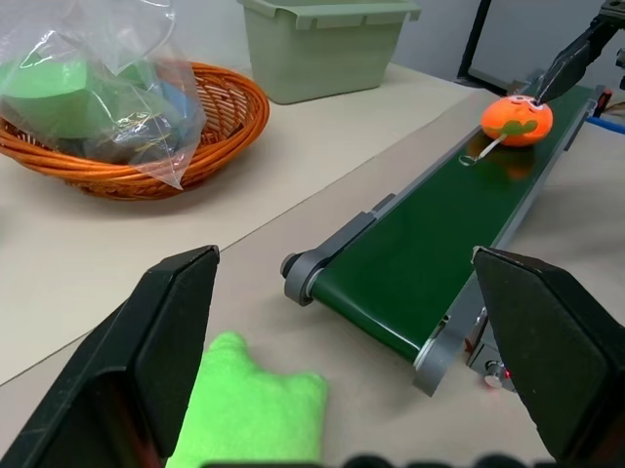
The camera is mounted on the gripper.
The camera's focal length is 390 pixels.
the surface at (522, 155) distance from lens ... 390 millimeters
less depth (the surface at (581, 388) vs the toy at pixel (516, 118)) ... the surface at (581, 388)
the surface at (359, 237) range from camera ... 284 millimeters
depth at the surface at (109, 126) ... 318 millimeters
the surface at (355, 288) camera depth ... 245 millimeters
farther target (the surface at (418, 136), the surface at (424, 282)) ... the surface at (418, 136)
